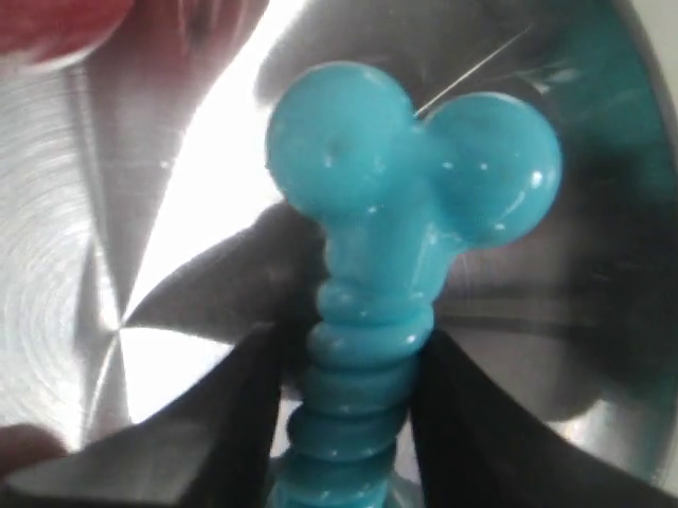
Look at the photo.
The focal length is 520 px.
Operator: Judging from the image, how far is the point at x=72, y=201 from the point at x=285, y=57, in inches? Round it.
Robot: 2in
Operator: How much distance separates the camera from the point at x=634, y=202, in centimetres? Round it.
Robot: 12cm
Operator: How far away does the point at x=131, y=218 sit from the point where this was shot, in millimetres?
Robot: 120mm
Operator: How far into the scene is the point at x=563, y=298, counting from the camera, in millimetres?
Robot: 127mm
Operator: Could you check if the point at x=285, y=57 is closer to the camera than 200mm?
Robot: yes
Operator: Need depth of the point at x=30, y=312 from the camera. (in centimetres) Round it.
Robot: 12cm
